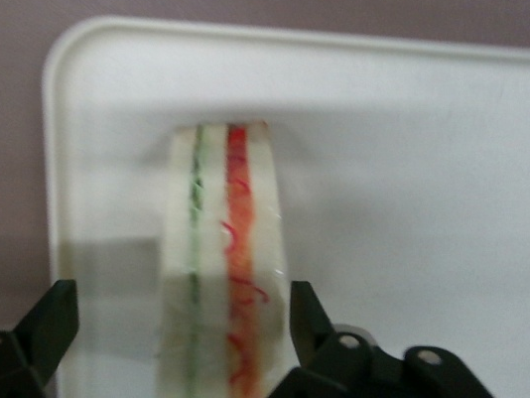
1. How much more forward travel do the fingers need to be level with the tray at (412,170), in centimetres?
Looks like 5.3 cm.
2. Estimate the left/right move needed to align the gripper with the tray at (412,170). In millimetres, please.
Best guess: 120 mm right.
